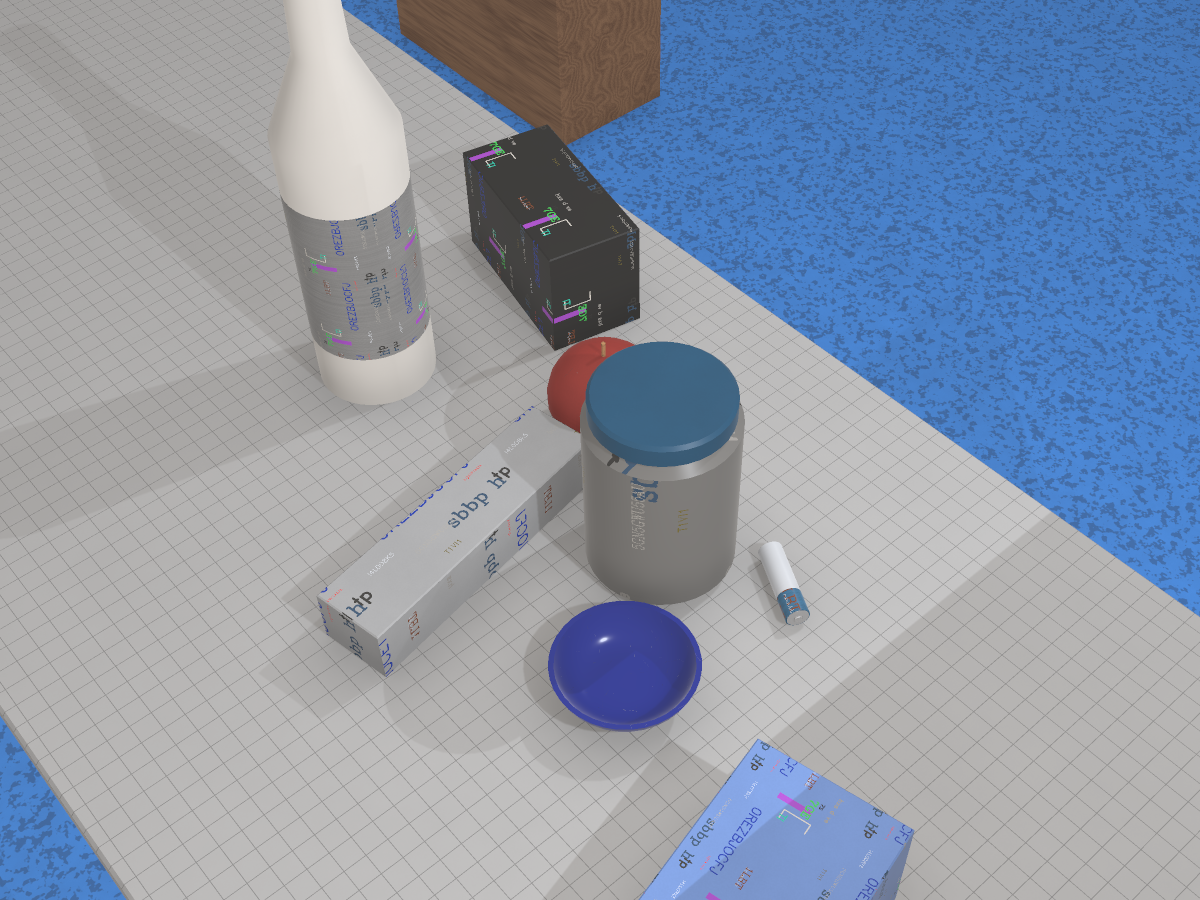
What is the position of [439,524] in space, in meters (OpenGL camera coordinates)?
(-0.090, -0.042, -0.837)

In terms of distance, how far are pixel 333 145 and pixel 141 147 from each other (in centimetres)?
39.7

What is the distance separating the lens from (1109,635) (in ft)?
2.698

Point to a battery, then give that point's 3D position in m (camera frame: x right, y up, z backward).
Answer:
(783, 583), at (0.103, -0.075, -0.834)

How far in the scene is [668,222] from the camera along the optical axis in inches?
96.63

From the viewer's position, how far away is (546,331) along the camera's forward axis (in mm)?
982

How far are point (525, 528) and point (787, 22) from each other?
86.62 inches

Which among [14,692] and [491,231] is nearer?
[14,692]

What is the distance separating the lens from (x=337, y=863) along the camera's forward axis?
741 millimetres

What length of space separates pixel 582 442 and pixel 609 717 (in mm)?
146

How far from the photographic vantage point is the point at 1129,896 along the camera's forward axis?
2.364ft

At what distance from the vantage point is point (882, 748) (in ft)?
2.552

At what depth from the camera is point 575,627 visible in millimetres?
810

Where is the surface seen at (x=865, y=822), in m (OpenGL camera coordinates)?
(0.120, -0.168, -0.674)

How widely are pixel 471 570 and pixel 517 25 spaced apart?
1.847m

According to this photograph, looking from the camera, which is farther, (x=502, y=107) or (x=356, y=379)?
(x=502, y=107)

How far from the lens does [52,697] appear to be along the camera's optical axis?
2.656 ft

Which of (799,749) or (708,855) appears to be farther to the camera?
(799,749)

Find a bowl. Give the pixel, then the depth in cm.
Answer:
(625, 666), 81.0 cm
